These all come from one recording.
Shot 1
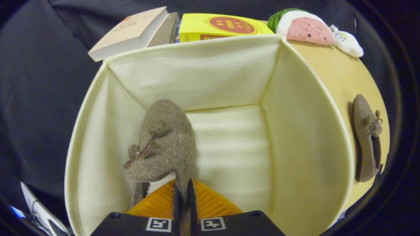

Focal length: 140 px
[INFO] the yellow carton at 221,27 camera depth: 298 mm
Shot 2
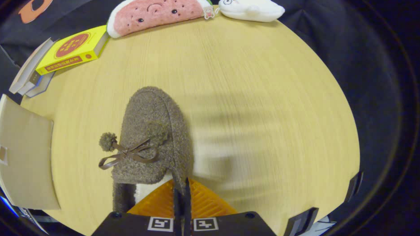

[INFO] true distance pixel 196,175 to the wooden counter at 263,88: 199 mm
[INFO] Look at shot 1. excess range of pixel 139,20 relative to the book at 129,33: 46 mm
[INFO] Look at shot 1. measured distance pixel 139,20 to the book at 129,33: 107 mm
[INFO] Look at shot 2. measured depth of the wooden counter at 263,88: 243 mm
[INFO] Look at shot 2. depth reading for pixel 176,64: 261 mm
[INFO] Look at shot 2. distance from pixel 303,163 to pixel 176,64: 315 mm
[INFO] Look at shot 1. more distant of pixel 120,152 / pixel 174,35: pixel 174,35
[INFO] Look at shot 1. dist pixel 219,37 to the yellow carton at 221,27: 49 mm
